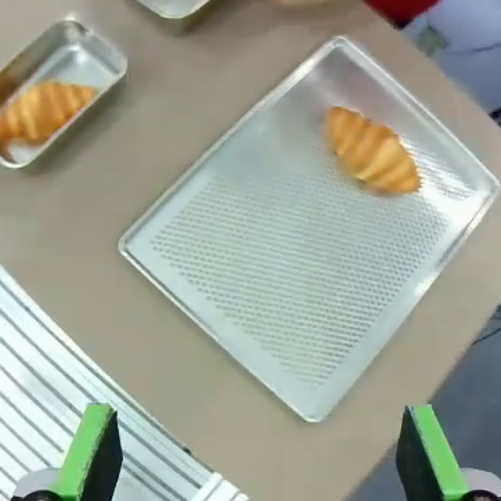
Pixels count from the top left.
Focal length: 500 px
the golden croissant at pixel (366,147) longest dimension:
13.9 centimeters.
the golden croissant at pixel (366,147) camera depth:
57.0 centimeters.
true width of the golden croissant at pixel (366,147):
7.1 centimeters.
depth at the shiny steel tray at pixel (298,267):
58.5 centimeters.
